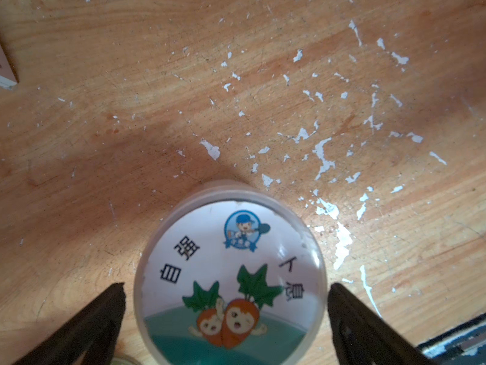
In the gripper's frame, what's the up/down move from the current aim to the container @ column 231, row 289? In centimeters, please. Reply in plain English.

Should be 1.0 cm up.

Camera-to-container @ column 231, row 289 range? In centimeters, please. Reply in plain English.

Depth: 8.6 cm.

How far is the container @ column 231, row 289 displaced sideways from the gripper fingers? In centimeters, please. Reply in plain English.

That's 0.3 cm to the right.

